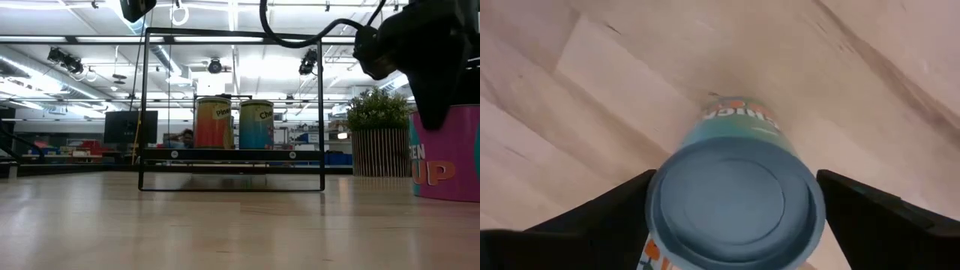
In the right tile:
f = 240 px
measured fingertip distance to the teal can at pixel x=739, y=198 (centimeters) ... 1.9
